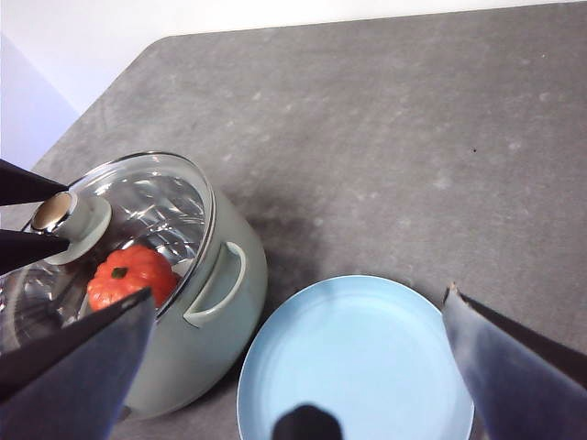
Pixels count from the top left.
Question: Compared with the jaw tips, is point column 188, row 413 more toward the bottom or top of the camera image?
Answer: bottom

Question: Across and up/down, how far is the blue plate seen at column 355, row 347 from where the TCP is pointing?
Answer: 5.1 centimetres right, 17.9 centimetres down

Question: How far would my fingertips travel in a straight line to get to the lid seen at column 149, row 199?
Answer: 37.8 centimetres

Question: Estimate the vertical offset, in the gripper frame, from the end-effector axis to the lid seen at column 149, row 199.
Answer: 7.6 centimetres down

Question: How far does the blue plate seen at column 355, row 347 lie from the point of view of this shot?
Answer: 38.5 centimetres

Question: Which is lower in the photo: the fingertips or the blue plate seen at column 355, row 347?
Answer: the blue plate seen at column 355, row 347

